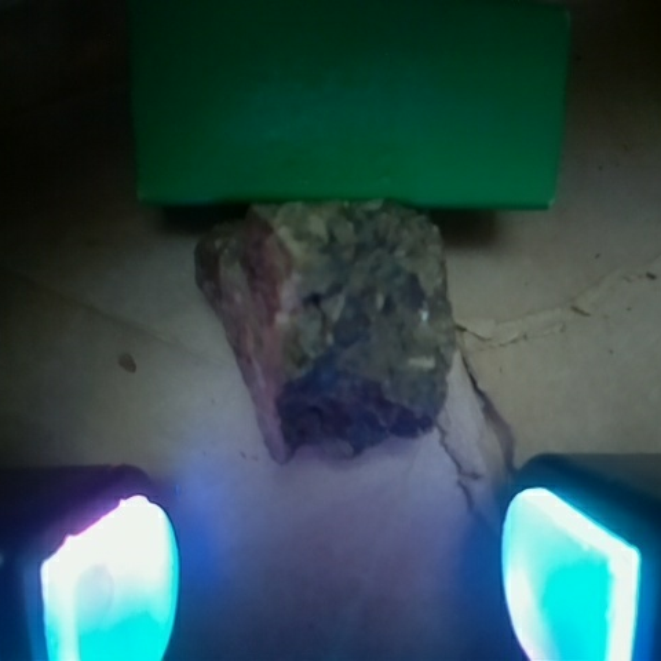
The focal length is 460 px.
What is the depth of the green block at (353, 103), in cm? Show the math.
Physical span ≈ 7.6 cm
Opposite edges: (132, 103), (563, 103)
Span in pixels = 563 - 132 = 431 px
Depth = focal length × physical span / span in pixels = 460 × 7.6 / 431 = 8.1 cm
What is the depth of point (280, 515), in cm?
8.9
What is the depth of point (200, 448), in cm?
9.1
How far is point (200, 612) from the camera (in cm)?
8.7
